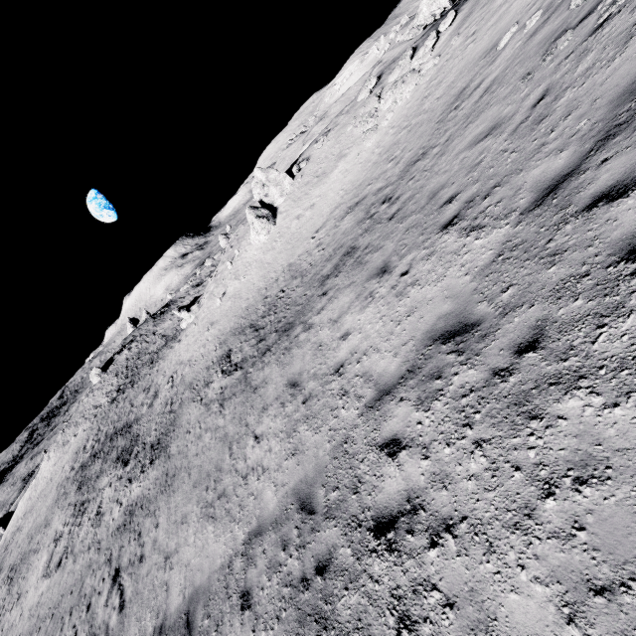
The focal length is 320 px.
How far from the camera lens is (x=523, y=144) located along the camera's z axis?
20.0 feet

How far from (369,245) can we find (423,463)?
836 cm

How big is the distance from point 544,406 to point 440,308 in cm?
279

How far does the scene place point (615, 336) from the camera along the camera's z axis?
279 centimetres

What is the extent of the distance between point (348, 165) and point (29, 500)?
58964 millimetres

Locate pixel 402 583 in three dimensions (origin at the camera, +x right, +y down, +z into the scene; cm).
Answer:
(93, 290, 347)

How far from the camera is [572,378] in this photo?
116 inches

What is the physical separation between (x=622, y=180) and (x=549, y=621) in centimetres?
439

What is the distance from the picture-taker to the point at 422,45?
63.2 feet

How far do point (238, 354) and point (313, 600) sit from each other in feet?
46.9

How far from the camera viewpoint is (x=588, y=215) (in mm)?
3809

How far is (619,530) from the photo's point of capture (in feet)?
7.12

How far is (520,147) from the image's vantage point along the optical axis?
6125mm

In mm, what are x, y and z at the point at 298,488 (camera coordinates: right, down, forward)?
(-400, 3515, 6559)

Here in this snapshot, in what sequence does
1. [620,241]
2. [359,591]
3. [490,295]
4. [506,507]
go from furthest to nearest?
[490,295], [359,591], [620,241], [506,507]

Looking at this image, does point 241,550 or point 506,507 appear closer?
point 506,507

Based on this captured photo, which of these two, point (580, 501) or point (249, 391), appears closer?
point (580, 501)

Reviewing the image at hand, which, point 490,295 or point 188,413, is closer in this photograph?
point 490,295

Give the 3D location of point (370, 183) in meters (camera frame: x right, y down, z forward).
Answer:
(2.58, -6.66, 15.73)

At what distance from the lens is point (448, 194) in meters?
7.82

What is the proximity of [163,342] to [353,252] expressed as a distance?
4259 centimetres

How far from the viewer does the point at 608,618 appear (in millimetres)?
2018

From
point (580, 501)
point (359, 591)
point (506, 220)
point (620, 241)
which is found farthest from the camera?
point (506, 220)
